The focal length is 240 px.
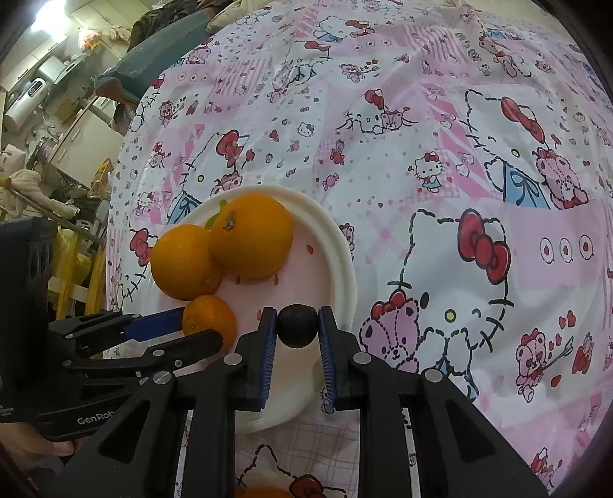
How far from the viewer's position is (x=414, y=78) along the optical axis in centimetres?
18.0

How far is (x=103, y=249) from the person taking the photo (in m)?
1.079

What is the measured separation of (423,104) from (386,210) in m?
0.128

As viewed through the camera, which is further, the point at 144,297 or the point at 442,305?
the point at 144,297

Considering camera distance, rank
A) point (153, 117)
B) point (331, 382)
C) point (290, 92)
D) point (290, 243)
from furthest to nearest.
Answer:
1. point (153, 117)
2. point (290, 92)
3. point (290, 243)
4. point (331, 382)

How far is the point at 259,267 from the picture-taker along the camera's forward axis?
0.518ft

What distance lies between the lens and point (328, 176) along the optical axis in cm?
18.7

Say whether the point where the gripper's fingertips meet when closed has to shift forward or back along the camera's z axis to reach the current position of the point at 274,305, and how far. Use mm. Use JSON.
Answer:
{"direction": "forward", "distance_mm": 44}

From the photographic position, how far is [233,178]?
0.752 feet

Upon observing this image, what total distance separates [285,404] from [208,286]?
0.105 meters

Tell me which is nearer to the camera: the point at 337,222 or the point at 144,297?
the point at 337,222

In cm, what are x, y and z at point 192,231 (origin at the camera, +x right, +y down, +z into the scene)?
(-8.2, -1.8, 17.1)

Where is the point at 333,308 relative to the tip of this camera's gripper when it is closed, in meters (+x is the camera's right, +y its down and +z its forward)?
(0.021, -0.004, 0.010)

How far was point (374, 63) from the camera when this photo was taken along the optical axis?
0.217 meters

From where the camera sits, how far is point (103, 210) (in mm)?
1362

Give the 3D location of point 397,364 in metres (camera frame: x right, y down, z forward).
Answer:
(0.059, 0.064, 0.119)

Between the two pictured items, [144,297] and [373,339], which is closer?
[373,339]

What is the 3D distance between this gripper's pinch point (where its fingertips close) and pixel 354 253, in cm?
5.9

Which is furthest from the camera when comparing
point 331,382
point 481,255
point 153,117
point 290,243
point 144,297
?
point 153,117

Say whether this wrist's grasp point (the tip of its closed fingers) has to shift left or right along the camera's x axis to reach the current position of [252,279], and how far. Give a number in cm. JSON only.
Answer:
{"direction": "left", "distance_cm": 3.7}

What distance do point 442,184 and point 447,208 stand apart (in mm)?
21

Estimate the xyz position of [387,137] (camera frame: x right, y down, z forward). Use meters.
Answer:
(0.078, -0.100, 0.174)

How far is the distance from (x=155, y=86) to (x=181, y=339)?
44.9 centimetres

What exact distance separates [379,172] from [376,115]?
2.76 inches

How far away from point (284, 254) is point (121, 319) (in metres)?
0.139

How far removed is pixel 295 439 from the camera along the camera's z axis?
5.00 inches

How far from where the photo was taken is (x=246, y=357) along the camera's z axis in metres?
0.083
